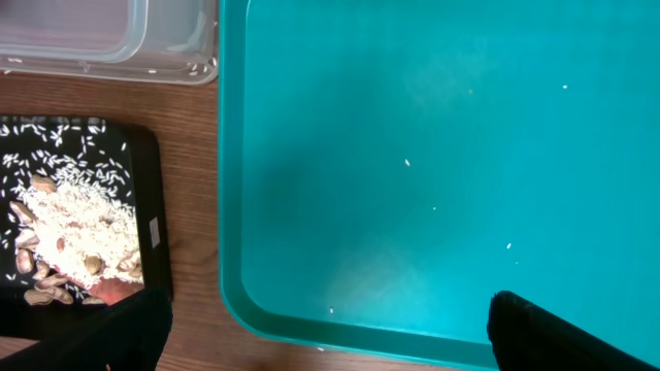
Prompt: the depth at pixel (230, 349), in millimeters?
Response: It's about 306 millimeters away.

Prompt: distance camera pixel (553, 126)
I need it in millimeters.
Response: Depth: 230 millimeters.

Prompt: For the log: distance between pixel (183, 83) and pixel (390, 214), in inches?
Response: Looks like 7 inches.

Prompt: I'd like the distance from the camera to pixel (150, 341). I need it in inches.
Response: Around 3 inches.

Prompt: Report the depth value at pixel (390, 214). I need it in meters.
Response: The camera is 0.26 meters from pixel (390, 214).

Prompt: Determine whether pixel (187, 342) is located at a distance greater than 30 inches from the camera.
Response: no

